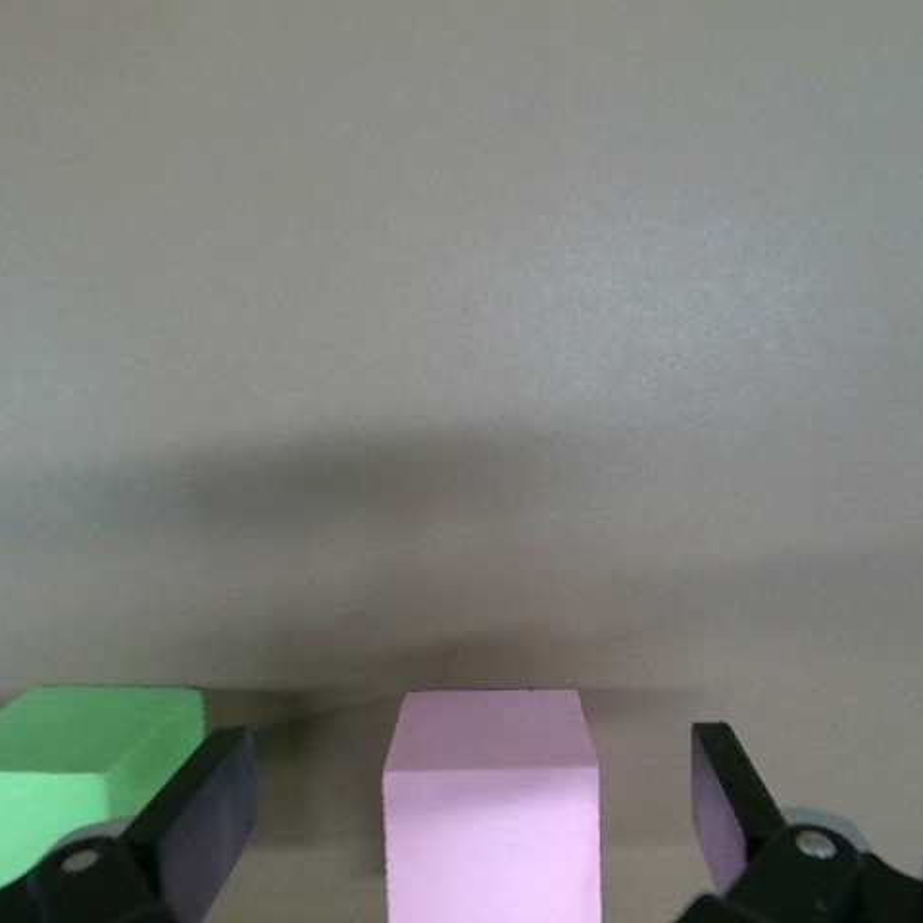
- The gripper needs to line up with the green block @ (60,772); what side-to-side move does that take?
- 4.7in left
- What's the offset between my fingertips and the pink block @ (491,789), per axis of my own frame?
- 0.1in right, 1.5in down, 1.7in forward
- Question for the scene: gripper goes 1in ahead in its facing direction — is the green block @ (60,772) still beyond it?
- Yes
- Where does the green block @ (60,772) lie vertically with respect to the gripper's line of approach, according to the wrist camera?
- 1.2in down
